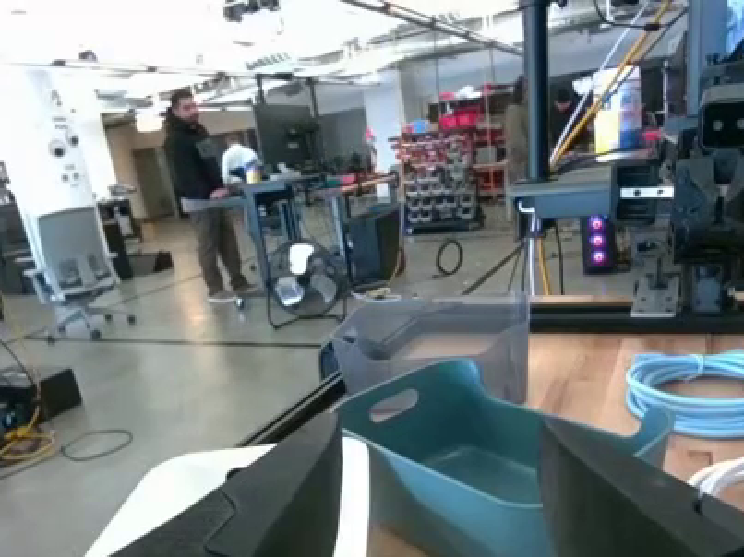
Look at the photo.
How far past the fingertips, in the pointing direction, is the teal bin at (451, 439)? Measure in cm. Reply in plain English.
Along the gripper's pointing direction, the teal bin at (451, 439) lies ahead of the fingertips by 33.1 cm.
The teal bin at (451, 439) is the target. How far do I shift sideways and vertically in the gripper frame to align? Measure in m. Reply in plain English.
In the tool frame, pointing the fingers straight at the teal bin at (451, 439) calls for a shift of 0.042 m right and 0.187 m down.
